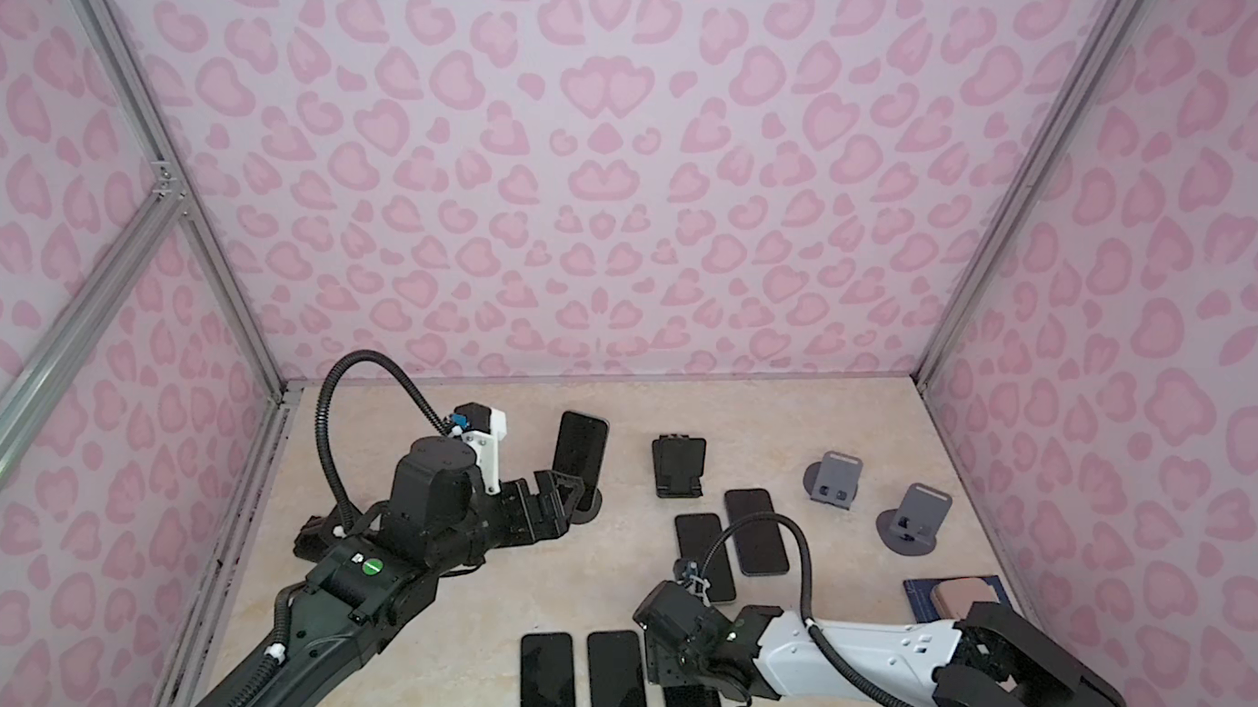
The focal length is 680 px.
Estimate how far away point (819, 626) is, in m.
0.587
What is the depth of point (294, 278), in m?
1.089
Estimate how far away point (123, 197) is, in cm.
85.6
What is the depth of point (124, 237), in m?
0.847
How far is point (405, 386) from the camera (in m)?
0.635
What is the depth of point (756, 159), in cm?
96.2
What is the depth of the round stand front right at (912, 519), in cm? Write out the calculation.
Edge pixels: (897, 553), (926, 485)
Actual span ~ 11.0 cm
Span in the image = sqrt((926 - 897)**2 + (553 - 485)**2) = 74 px
Distance = focal length * actual span / span in the image = 680 * 11.0 / 74 = 101.1 cm
